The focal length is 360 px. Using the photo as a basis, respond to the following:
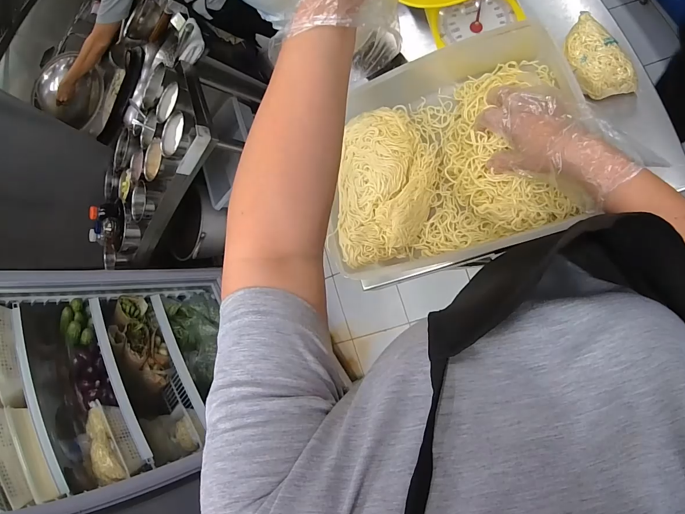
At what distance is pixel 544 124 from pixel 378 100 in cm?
26.6

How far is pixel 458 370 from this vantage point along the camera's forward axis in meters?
0.182

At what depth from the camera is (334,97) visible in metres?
0.237

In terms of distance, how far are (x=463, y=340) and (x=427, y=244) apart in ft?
0.946

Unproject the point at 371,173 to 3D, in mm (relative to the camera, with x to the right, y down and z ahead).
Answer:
(34, -102, 431)

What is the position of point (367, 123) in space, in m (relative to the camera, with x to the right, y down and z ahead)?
(0.027, -0.168, 0.430)

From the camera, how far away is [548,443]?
13.1 cm

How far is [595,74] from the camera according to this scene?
0.292 m

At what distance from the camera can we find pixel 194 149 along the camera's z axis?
0.852m

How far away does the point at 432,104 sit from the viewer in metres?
0.467

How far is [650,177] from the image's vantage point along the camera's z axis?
212 millimetres

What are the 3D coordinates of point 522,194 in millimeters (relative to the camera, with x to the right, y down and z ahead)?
(193, -69, 350)

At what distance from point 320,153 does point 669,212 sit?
278 millimetres

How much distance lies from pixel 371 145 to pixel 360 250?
132mm

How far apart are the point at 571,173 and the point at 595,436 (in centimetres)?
23.0

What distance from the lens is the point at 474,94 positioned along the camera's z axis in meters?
0.399

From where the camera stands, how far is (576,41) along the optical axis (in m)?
0.301
